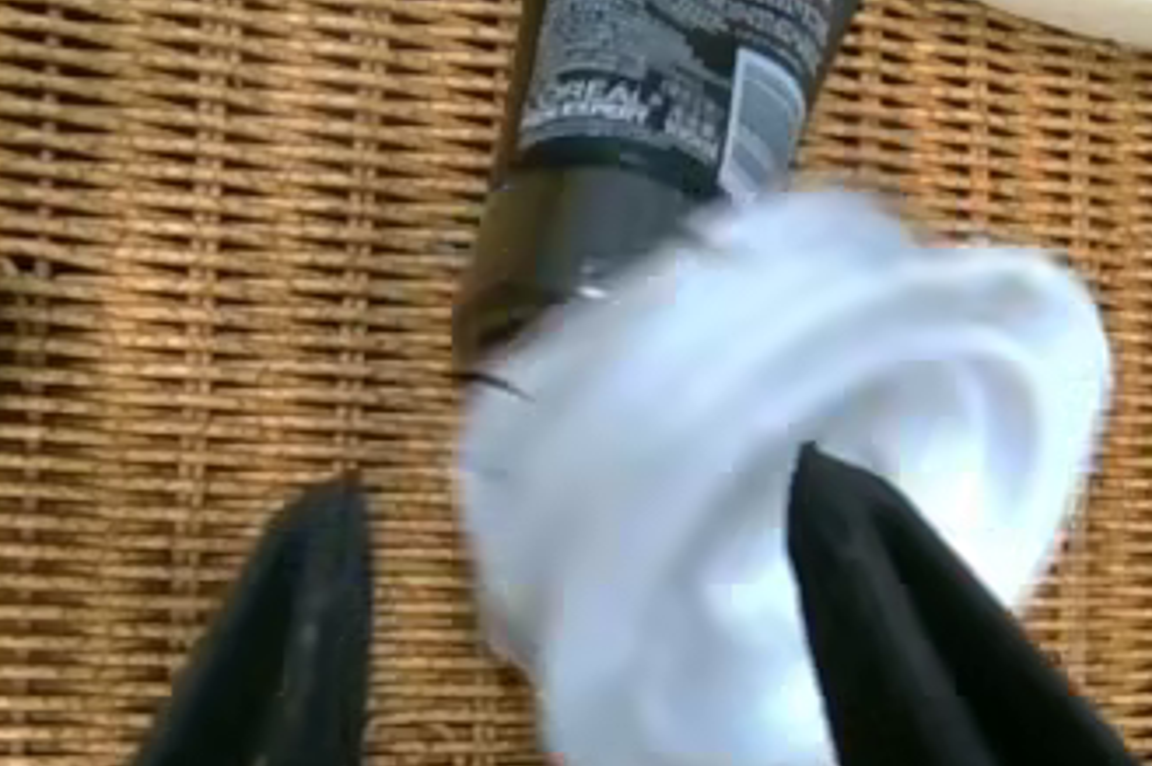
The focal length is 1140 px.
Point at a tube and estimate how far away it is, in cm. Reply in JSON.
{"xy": [691, 5], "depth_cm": 20.5}
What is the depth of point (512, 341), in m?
0.191
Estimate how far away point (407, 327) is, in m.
0.221
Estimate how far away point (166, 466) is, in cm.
20.8
